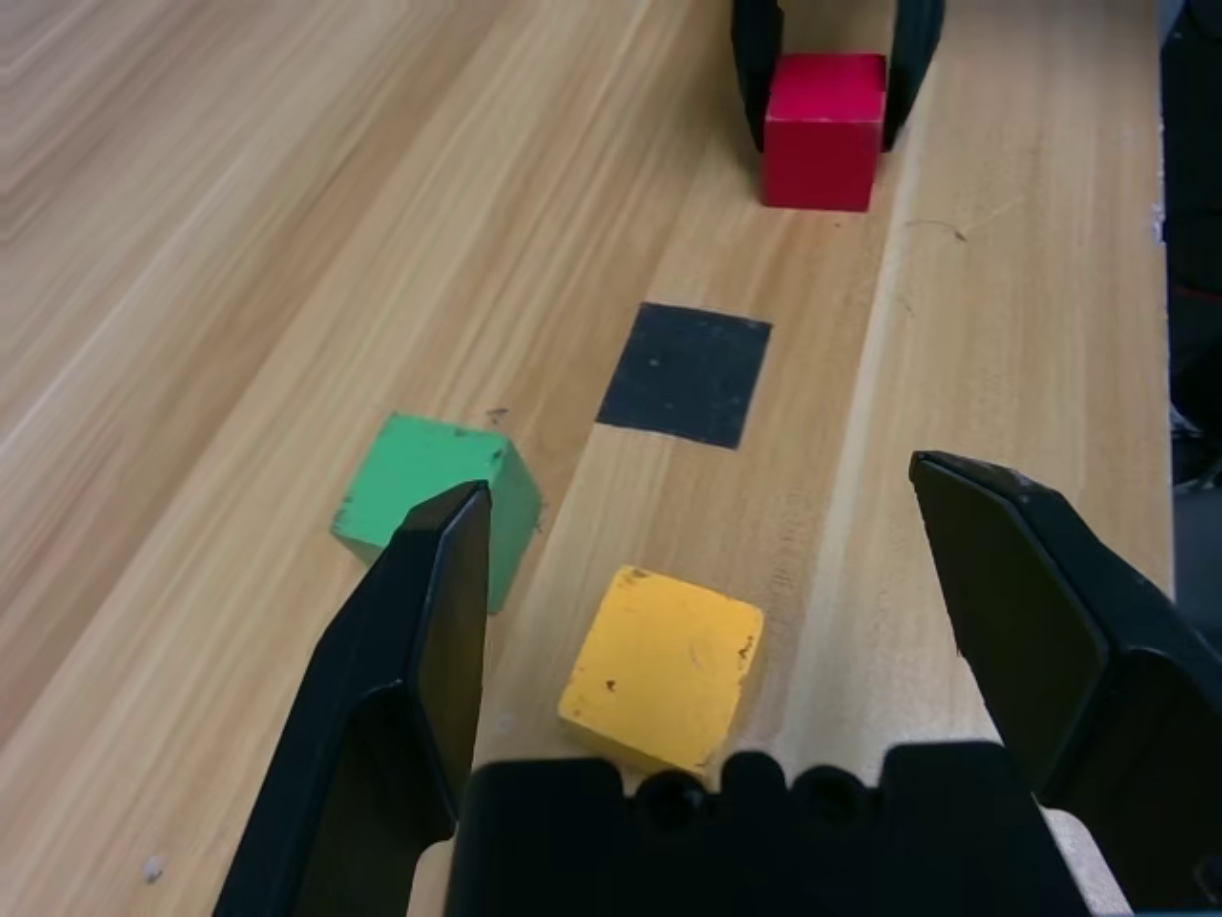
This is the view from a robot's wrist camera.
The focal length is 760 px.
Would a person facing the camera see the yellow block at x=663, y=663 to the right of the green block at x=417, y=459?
no

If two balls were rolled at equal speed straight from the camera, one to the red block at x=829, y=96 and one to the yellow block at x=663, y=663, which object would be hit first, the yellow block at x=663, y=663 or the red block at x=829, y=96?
the yellow block

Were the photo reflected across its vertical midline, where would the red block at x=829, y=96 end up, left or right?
left

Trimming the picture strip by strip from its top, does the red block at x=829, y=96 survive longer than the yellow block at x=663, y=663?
no

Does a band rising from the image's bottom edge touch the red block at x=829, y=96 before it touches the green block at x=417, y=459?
no

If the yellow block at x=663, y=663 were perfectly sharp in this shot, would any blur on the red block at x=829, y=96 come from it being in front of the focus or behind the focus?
behind the focus

